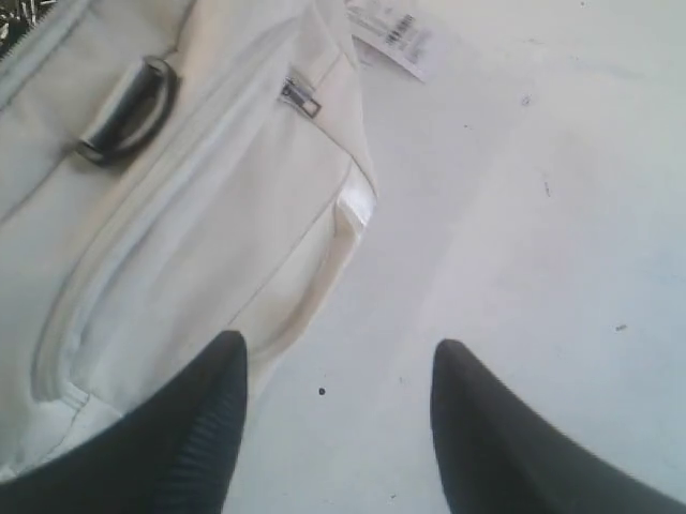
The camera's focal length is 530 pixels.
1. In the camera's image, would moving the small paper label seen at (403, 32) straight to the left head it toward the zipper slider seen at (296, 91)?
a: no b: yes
b
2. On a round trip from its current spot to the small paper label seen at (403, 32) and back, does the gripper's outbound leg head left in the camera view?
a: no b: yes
a
